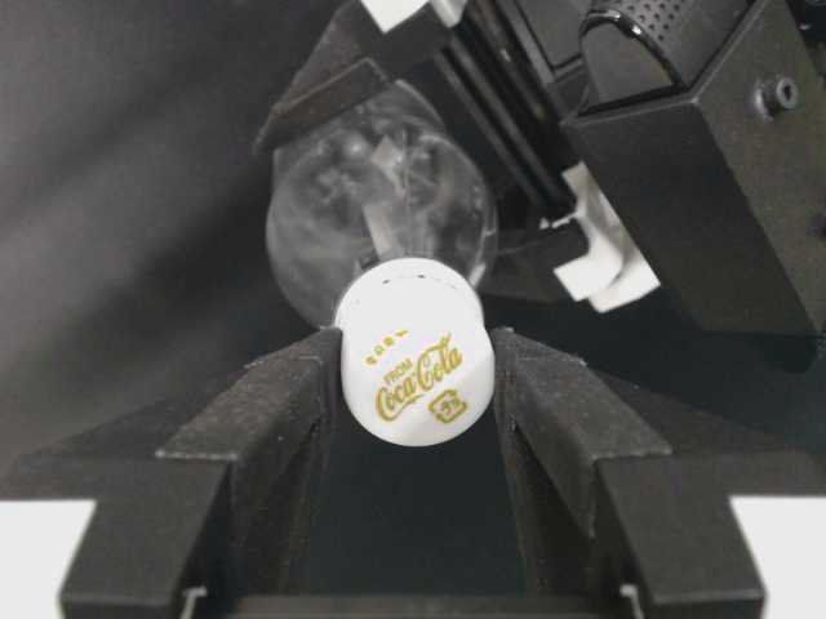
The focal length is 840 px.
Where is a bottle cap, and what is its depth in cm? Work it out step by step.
Pixel: (417, 365)
Endpoints: (405, 259), (426, 446)
Apparent span = sqrt((426 - 405)^2 + (446 - 259)^2) = 188 px
Actual span ≈ 3.7 cm
Depth = focal length * actual span / apparent span = 840 * 3.7 / 188 = 16.5 cm
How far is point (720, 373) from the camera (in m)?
0.411
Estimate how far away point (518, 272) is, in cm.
28.9
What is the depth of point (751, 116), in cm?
17.9
